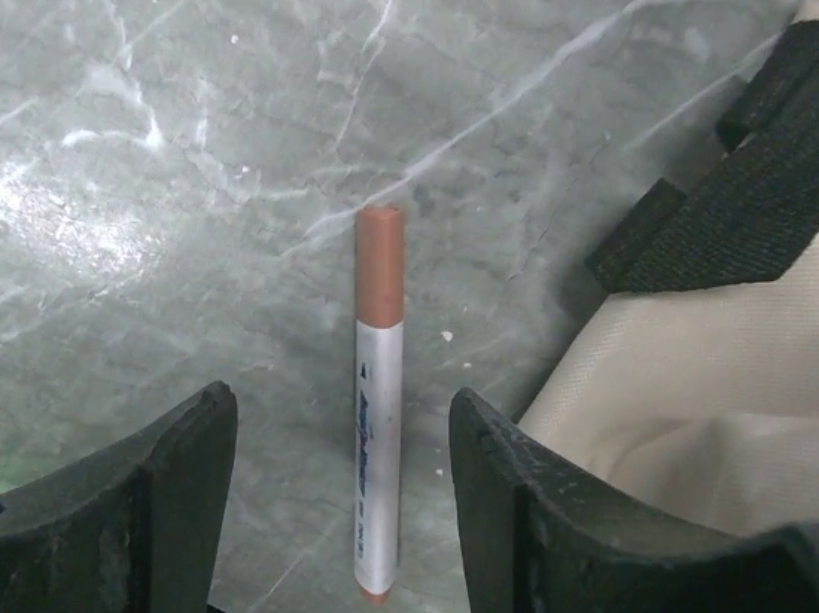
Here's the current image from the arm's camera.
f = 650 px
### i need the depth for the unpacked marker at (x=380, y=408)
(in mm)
Roughly 180 millimeters from the viewpoint.

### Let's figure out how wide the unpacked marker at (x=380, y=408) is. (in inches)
I'd estimate 0.5 inches.

